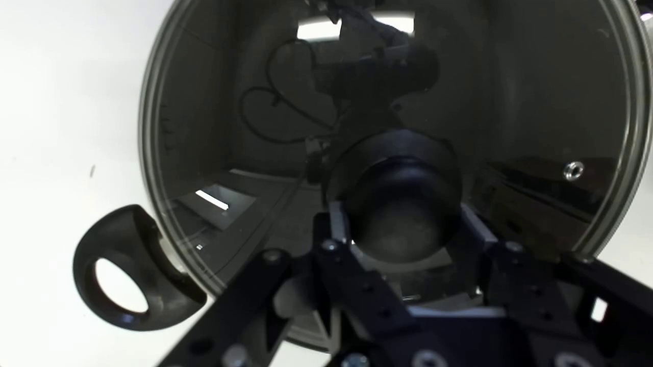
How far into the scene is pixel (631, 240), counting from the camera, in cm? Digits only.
32.3

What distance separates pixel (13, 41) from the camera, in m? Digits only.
0.275

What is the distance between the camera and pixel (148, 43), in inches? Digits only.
10.7

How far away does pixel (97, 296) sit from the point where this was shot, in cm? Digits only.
23.5

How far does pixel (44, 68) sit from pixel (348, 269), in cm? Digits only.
30.0

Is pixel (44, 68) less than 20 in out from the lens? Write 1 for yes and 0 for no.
1

